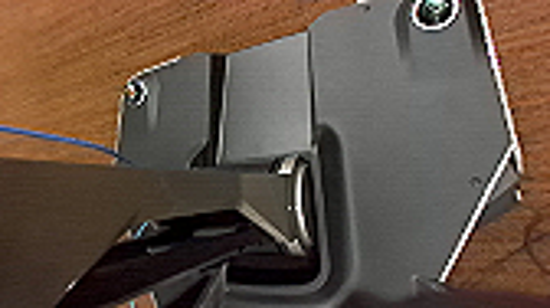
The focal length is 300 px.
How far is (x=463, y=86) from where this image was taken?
0.373 metres

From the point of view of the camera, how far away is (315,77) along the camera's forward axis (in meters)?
0.450

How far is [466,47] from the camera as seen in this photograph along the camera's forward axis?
14.89 inches

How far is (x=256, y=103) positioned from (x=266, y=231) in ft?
0.829

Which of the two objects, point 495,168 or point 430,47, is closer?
point 495,168

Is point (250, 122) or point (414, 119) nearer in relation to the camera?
point (414, 119)

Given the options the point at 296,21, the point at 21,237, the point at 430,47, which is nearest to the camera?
the point at 21,237

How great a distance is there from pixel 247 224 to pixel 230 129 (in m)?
0.250

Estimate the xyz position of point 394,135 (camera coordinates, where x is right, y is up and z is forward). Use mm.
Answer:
(159, 24, 391)

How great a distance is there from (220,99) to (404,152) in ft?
1.071

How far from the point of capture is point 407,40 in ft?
1.345

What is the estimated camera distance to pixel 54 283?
16.4 cm

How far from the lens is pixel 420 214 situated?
0.364 metres

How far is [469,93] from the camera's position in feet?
1.209

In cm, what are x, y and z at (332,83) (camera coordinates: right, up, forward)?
(8.5, 10.4, 43.7)

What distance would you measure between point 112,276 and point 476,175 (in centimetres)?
37.9

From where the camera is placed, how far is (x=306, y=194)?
1.323ft

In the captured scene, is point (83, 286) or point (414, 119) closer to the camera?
point (83, 286)

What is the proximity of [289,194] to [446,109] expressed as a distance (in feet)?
0.749

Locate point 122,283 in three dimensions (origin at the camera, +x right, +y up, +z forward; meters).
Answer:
(-0.092, -0.079, 0.180)

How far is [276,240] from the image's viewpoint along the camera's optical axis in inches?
14.48

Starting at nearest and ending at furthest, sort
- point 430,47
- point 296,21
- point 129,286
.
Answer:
point 129,286 → point 430,47 → point 296,21

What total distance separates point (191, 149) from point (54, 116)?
0.814 m
